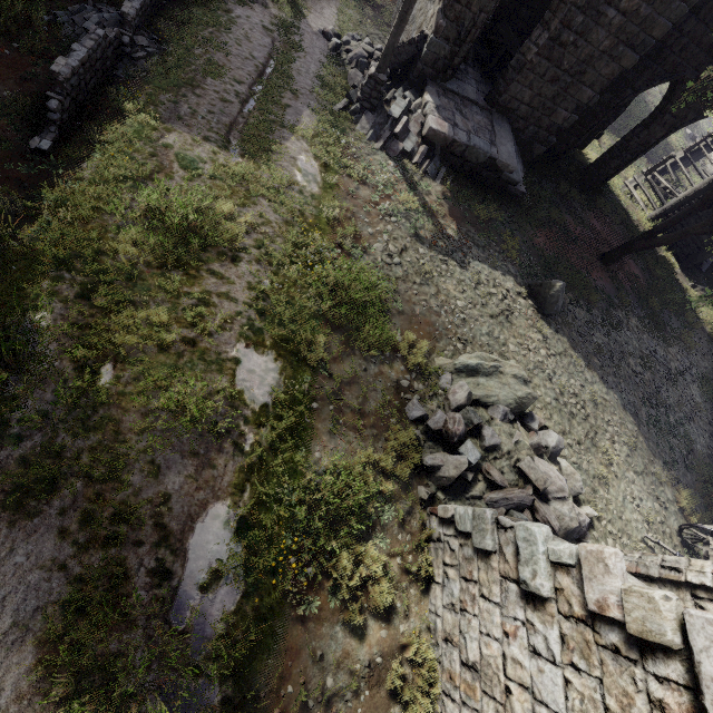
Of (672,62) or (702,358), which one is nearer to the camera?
(672,62)

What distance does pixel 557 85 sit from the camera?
1166cm

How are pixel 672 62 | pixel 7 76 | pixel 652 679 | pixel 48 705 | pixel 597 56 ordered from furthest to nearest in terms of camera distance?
1. pixel 672 62
2. pixel 597 56
3. pixel 7 76
4. pixel 48 705
5. pixel 652 679

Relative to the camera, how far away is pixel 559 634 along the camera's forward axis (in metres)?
3.77

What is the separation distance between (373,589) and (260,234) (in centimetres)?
682

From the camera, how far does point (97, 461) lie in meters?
4.72

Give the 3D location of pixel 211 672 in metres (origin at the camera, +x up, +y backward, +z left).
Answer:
(-3.79, -4.27, 1.74)

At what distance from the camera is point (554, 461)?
7938 mm

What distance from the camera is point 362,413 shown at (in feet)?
22.2

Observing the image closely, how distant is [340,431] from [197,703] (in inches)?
148

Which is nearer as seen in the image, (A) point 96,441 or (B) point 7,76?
(A) point 96,441

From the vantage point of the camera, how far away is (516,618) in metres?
4.28

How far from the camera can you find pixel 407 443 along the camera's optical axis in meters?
6.71

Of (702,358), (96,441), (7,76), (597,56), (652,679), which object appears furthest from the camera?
(702,358)

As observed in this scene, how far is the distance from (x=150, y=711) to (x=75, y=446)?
3170 mm

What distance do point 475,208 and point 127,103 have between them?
952 cm

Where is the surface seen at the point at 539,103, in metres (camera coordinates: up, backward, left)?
(8.67, -12.20, -6.27)

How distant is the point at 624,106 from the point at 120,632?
79.8ft

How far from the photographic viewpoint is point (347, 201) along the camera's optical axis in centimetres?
919

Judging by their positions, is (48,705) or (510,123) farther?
(510,123)

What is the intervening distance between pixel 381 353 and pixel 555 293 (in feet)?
20.0

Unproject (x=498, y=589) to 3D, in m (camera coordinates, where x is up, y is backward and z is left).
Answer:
(-3.02, -4.61, -1.84)

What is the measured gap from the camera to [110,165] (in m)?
6.73
